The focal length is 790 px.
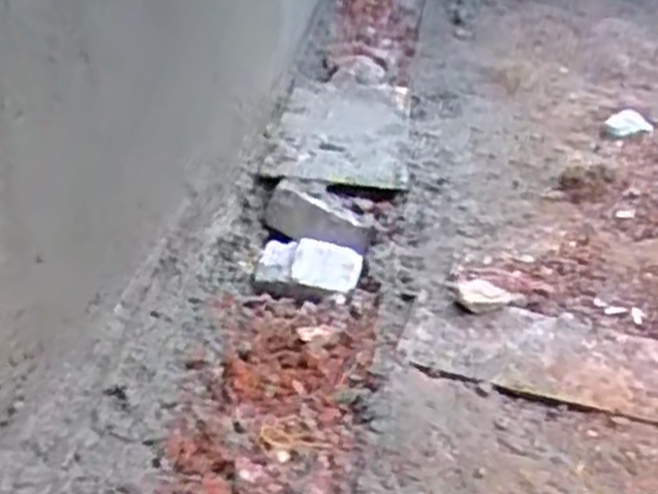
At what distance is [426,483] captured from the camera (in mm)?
775

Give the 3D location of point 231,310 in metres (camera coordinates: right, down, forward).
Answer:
(-0.135, 0.088, 1.101)

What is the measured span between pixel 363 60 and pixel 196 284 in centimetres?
107.0

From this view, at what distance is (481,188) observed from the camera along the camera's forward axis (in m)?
1.479

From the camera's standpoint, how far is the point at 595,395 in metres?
0.932

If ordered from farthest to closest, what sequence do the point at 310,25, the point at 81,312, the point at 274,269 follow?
the point at 310,25, the point at 274,269, the point at 81,312

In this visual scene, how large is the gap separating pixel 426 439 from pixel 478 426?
3.04 inches

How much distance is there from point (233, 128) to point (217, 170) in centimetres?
15.7

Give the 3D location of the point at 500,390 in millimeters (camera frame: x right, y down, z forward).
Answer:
(205, 171, 947)

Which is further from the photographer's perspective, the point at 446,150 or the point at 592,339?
the point at 446,150

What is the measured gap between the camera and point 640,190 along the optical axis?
1410 mm

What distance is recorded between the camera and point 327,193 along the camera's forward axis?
140.2cm

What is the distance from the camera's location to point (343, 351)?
100.0 cm

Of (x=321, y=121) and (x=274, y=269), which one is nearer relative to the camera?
(x=274, y=269)

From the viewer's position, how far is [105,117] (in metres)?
0.787

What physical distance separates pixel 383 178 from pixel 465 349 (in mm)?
522

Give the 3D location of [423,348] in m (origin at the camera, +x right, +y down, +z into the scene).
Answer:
(0.118, 0.127, 0.990)

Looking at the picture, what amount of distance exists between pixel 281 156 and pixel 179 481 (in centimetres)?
85.7

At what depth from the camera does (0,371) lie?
2.021 ft

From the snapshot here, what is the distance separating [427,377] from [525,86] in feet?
3.512

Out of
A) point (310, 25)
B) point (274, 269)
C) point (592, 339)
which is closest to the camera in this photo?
point (592, 339)

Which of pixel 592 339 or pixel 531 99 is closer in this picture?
pixel 592 339

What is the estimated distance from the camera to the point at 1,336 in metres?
0.605
